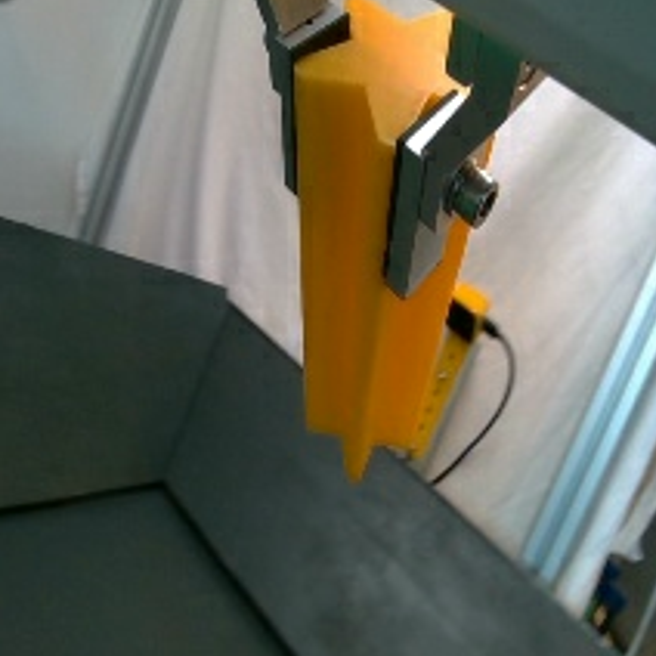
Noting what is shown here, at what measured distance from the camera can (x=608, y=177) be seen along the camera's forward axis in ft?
1.949

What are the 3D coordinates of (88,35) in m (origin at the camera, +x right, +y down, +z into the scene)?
(-0.473, -0.433, 0.937)

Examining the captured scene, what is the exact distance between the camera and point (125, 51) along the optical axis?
3.264ft

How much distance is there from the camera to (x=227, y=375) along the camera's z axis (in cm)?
64.9

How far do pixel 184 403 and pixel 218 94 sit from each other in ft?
1.640

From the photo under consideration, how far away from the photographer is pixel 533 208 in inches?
24.91

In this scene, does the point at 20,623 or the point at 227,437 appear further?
the point at 227,437

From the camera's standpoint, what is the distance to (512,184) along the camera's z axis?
2.135ft

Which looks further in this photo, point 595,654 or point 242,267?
point 242,267

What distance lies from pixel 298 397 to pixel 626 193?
44.6 centimetres

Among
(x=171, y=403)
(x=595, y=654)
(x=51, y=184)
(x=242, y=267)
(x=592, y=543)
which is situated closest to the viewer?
(x=595, y=654)

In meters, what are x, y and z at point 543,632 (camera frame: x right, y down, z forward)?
(0.210, 0.223, 0.474)

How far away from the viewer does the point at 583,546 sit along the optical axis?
53.6 cm

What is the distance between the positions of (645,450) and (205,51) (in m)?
0.872

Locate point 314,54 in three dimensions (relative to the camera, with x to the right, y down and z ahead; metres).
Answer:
(-0.004, -0.052, 0.122)

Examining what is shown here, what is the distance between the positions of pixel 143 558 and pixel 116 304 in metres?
0.213

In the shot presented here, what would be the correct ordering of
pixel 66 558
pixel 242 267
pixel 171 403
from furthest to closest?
pixel 242 267
pixel 171 403
pixel 66 558

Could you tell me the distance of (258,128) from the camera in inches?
34.34

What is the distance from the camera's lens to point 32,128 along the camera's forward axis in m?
0.926

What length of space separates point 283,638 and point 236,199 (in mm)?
581

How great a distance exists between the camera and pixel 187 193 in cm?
92.3

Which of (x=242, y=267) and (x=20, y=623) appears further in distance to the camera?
(x=242, y=267)

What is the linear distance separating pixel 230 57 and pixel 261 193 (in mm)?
221
